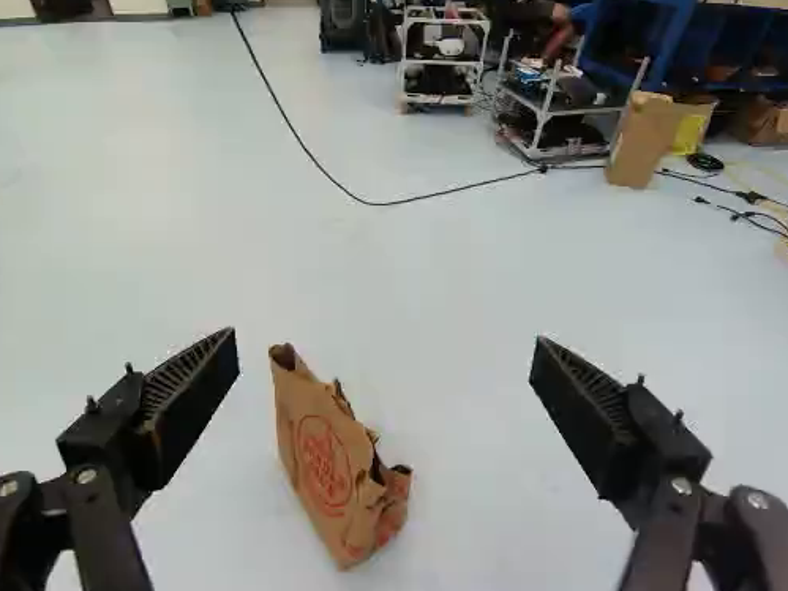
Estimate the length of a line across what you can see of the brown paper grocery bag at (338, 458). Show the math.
Actual size: about 47.7 cm
Opposite edges: (275, 345), (386, 542)
Size in the image = sqrt((386 - 275)^2 + (542 - 345)^2) = 226 px
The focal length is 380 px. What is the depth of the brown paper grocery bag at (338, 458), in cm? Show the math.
Distance from the camera = focal length * actual size / size in the image = 380 * 47.7 / 226 = 80.2 cm
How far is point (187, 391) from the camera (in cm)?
13.7
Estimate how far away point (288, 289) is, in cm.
143.1
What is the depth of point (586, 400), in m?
0.134
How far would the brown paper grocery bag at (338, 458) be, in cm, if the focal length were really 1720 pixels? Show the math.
Distance from the camera = focal length * actual size / size in the image = 1720 * 47.7 / 226 = 363.0 cm
